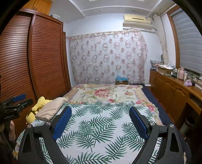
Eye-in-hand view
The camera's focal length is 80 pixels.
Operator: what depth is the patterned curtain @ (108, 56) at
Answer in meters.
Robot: About 2.091 meters from the camera.
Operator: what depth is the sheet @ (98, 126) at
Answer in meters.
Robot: About 0.313 meters from the camera.
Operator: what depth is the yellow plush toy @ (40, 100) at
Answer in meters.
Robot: About 0.588 meters from the camera.
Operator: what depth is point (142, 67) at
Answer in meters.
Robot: About 2.026 meters from the camera.
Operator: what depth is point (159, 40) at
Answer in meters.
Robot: About 1.648 meters from the camera.
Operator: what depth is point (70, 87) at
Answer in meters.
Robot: About 1.555 meters from the camera.
